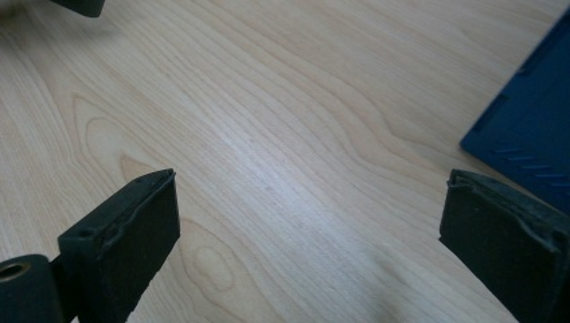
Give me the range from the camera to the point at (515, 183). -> 14.5 centimetres
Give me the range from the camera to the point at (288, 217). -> 14.6 centimetres
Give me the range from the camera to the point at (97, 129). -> 18.3 centimetres
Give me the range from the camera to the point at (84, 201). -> 15.8 centimetres
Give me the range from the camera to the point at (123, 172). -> 16.6 centimetres
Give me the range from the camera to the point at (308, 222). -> 14.4 centimetres
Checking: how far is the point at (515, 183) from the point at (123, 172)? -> 20.9 centimetres
